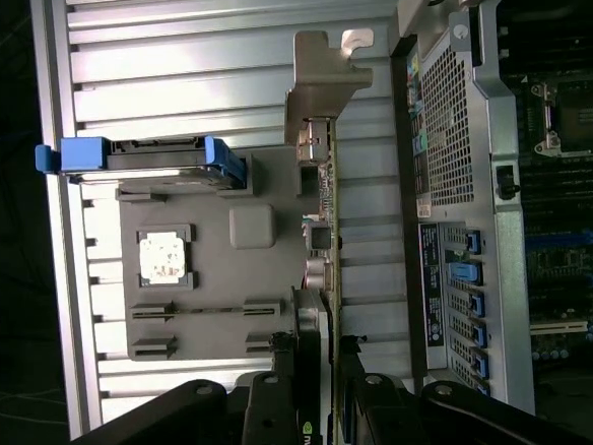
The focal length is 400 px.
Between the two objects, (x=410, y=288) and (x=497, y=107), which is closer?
(x=497, y=107)

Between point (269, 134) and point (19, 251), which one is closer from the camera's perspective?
point (269, 134)

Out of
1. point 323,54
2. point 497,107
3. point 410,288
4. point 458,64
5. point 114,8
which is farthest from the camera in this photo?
point 114,8

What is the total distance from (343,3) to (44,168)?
1.046 feet

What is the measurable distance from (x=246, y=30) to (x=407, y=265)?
285mm

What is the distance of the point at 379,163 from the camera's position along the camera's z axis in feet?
1.324

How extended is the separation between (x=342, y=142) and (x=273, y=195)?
8.7 cm

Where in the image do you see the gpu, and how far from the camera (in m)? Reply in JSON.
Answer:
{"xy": [321, 237], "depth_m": 0.154}

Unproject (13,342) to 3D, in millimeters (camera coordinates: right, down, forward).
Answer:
(-953, 406, 1313)

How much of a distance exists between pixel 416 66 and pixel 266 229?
0.216 m

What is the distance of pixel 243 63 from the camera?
407 millimetres

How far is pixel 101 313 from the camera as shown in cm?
41.2

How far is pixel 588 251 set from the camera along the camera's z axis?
15.00 inches

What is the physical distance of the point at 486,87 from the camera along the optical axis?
9.52 inches

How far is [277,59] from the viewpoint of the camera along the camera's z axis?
1.330 ft

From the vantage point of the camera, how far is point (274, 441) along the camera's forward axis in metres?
0.076

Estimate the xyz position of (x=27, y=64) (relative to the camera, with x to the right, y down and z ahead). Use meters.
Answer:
(-0.896, -0.527, 1.322)

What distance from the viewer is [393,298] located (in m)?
0.404
